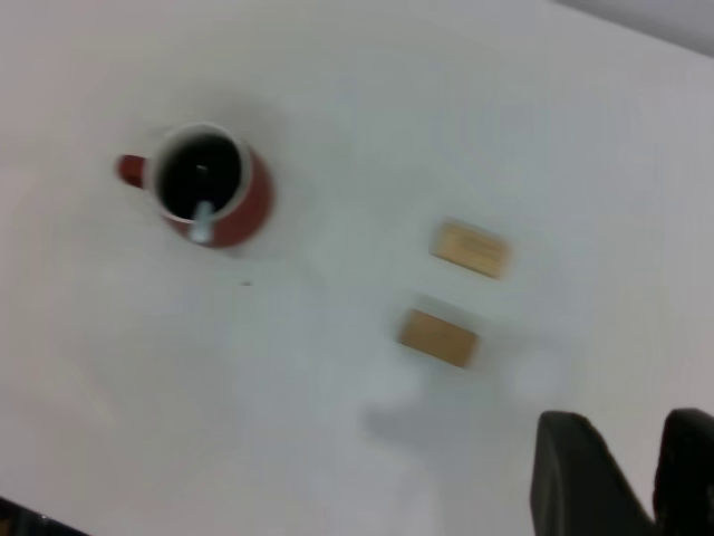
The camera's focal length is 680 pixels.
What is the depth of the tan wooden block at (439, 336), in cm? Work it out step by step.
Physical size ≈ 3.0 cm
Edge pixels: (432, 355), (445, 322)
Size in the image = √((445 - 432)² + (355 - 322)²) = 35 px
Depth = focal length · physical size / size in the image = 680 · 3.0 / 35 = 58.3 cm
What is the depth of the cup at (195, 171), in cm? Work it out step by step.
Physical size ≈ 10.9 cm
Edge pixels: (162, 139), (255, 231)
Size in the image = √((255 - 162)² + (231 - 139)²) = 131 px
Depth = focal length · physical size / size in the image = 680 · 10.9 / 131 = 56.6 cm
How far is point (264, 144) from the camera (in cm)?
62.7
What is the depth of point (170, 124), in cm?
63.3
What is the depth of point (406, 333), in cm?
56.9
